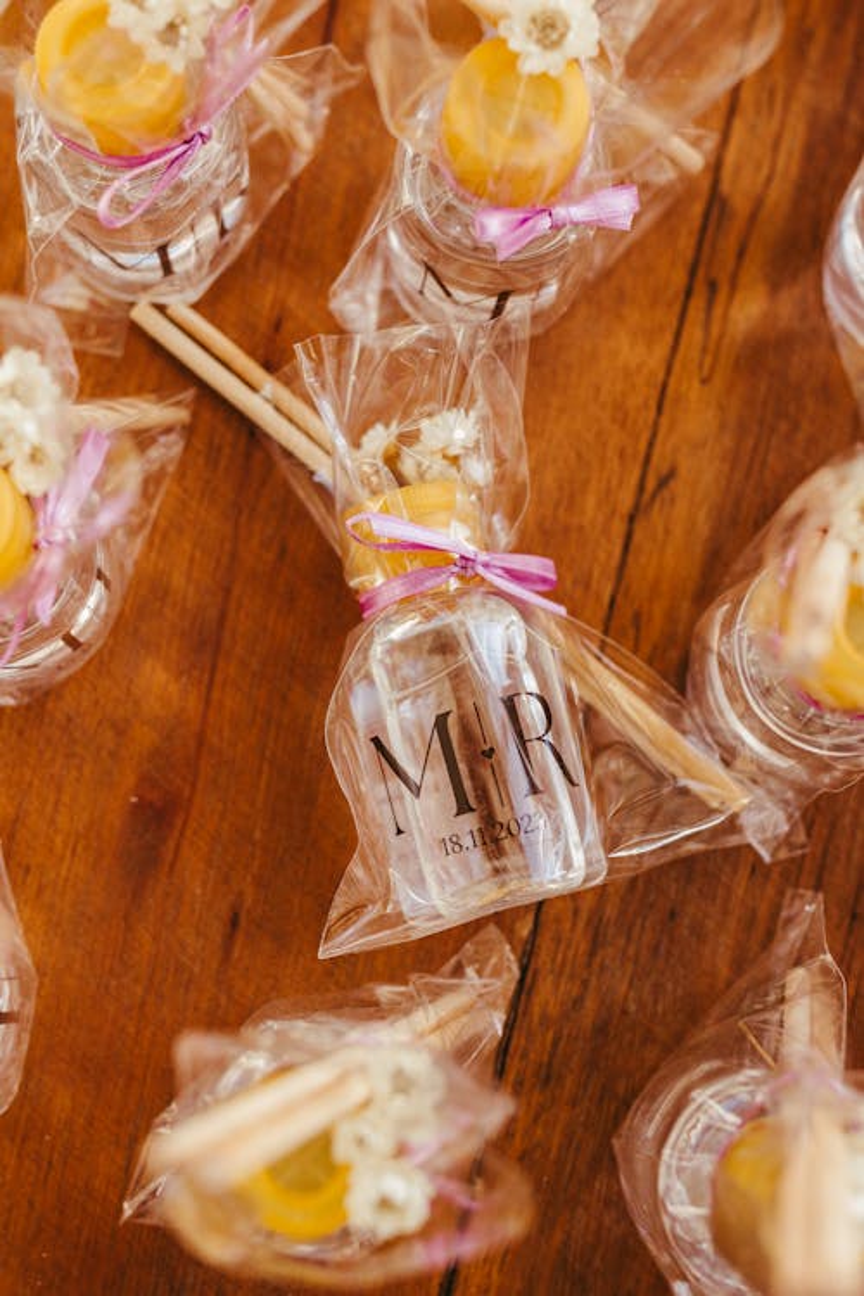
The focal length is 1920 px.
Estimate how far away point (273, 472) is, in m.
0.408
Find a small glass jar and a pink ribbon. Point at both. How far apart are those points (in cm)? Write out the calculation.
Small glass jar: pixel (161, 227), depth ≈ 38.8 cm
Pink ribbon: pixel (462, 565), depth ≈ 37.7 cm
Difference across the image ≈ 9.2 cm
Depth difference = 38.8 − 37.7 = 1.1 cm
Straight-line distance = √(difference across the image² + depth difference²) = √(9.2² + 1.1²) = 9.3 cm
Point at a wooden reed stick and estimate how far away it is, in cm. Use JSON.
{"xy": [285, 1106], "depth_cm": 33.3}
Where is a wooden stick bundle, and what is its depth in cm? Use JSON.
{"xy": [313, 455], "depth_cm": 39.6}
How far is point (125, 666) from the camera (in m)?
0.405
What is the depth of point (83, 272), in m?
0.401
